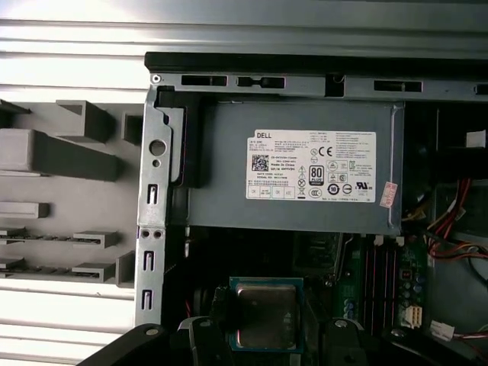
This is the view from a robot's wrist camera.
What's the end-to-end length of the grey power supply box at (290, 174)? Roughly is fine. around 5 in
